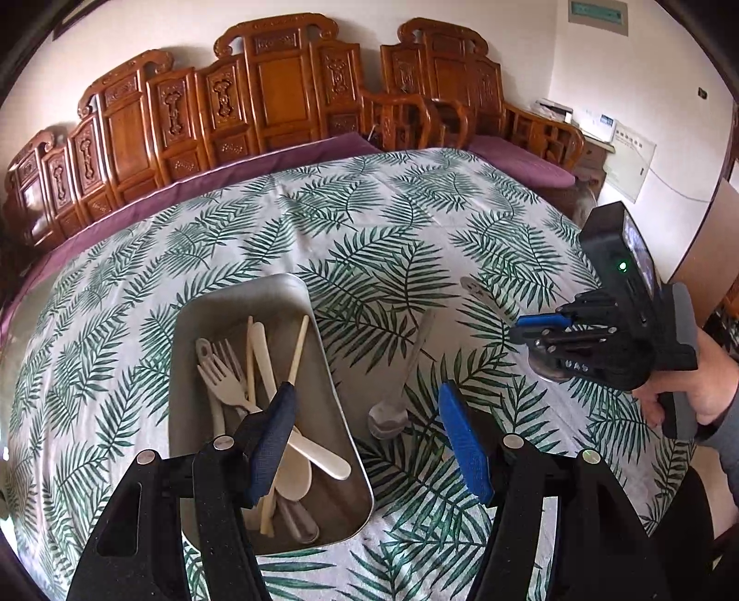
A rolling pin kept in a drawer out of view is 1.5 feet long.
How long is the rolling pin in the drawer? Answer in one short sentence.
The rolling pin is 1.5 feet long.
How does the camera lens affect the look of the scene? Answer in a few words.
Wide-angle, with curved distortion
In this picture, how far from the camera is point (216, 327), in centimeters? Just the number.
23.9
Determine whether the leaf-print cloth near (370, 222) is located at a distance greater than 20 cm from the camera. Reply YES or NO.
YES
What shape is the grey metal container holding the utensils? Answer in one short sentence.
It is a rectangle with rounded corners.
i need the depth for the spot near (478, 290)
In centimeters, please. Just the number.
29.5
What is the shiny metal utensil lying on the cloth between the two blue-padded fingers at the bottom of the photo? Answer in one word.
Spoon
